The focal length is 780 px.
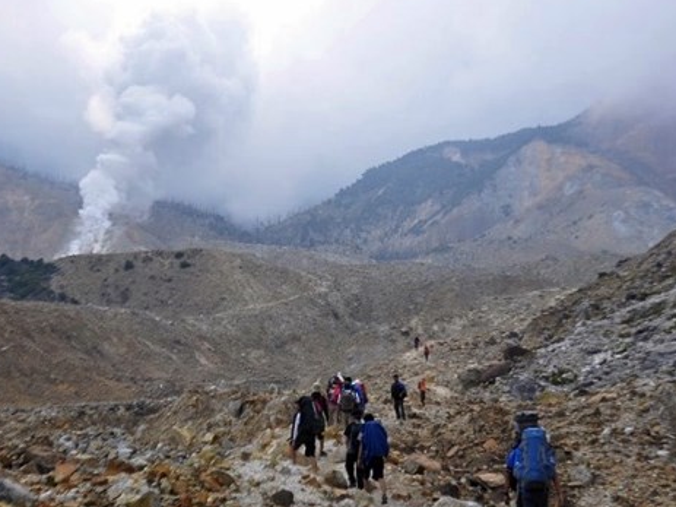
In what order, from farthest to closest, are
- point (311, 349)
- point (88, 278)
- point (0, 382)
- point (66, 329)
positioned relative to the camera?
point (88, 278), point (311, 349), point (66, 329), point (0, 382)

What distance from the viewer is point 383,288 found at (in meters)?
73.5

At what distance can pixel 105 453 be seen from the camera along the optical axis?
19.1 meters

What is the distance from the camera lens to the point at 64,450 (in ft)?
65.6

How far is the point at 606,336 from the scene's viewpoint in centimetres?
2109

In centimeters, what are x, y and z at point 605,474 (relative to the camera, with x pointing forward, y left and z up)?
(1195, -403, -333)

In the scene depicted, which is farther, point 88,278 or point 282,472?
point 88,278

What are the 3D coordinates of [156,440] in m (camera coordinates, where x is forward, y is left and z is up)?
(23.05, 5.38, -5.55)

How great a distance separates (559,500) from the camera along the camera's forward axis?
27.2 feet

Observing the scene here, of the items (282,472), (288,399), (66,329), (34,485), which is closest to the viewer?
(34,485)

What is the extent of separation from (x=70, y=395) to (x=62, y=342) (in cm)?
737

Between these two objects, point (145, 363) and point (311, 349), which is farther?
point (311, 349)

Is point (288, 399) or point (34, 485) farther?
point (288, 399)

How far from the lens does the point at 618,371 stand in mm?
18236

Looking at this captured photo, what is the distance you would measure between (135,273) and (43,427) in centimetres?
4547

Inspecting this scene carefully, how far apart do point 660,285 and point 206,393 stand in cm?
1488

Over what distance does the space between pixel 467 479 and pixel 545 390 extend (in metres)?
7.17

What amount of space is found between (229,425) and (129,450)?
3.44 m

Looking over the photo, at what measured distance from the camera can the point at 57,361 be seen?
132ft

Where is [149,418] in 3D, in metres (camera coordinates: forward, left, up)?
(27.59, 6.70, -5.87)

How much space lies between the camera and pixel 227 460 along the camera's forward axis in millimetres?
14842

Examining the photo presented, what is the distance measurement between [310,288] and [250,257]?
9.56 m

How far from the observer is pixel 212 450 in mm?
16866
